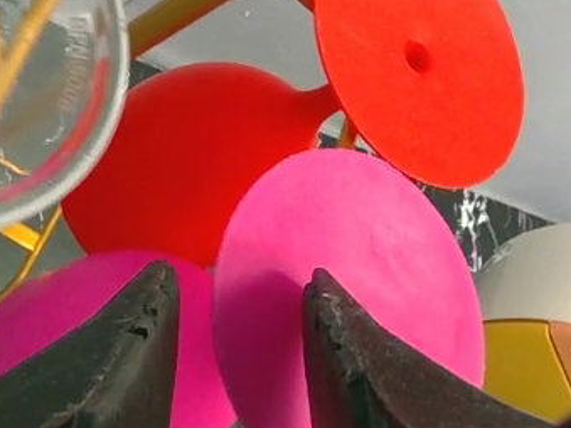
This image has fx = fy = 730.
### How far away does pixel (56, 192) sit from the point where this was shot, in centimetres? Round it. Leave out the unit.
12

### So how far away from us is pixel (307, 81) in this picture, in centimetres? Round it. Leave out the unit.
61

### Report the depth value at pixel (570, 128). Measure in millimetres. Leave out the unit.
705

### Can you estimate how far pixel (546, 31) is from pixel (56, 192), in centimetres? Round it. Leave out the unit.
49

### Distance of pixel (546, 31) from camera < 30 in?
yes

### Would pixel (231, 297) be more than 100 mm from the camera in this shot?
yes

